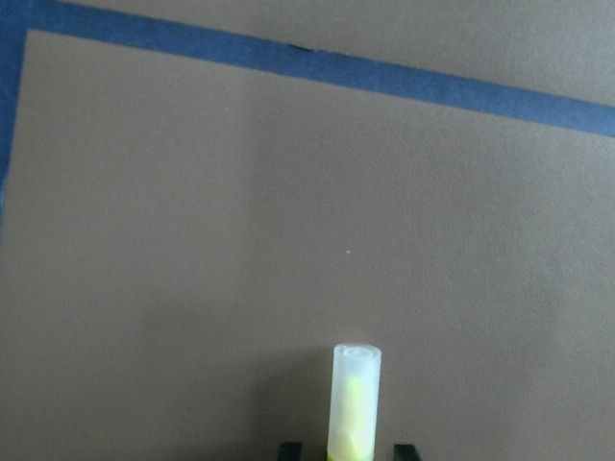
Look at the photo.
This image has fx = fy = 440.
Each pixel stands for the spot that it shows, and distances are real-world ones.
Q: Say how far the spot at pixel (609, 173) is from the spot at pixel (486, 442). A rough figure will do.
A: 11 cm
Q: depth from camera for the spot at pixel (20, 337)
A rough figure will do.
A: 15 cm
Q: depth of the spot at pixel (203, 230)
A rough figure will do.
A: 15 cm
